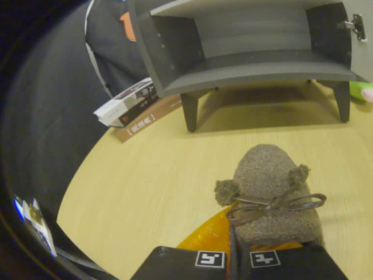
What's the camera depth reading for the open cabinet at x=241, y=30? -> 350 millimetres
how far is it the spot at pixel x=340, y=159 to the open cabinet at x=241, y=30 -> 474 millimetres
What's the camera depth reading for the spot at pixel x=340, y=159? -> 155 millimetres
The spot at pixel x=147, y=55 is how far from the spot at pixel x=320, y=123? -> 360 millimetres
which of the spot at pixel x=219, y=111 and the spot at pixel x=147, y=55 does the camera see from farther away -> the spot at pixel x=219, y=111
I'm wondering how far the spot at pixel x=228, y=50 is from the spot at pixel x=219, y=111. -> 247 millimetres
